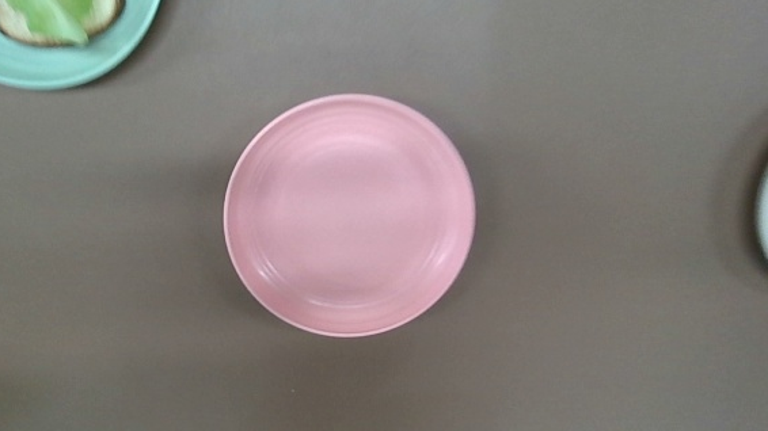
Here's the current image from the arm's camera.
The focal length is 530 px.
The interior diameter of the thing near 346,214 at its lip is 18 centimetres.
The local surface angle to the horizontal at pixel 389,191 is 2 deg.
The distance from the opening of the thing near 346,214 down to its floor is 2 centimetres.
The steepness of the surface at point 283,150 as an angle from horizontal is 22 deg.
